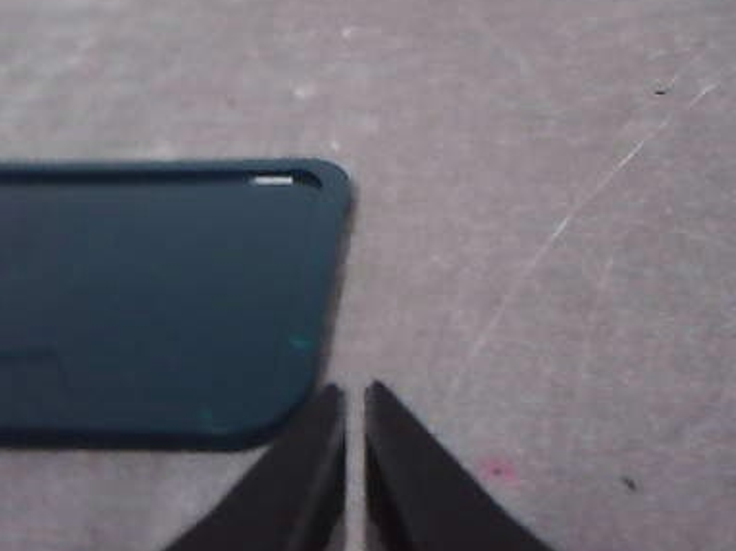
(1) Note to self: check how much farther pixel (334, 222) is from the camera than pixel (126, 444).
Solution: 3.3 inches
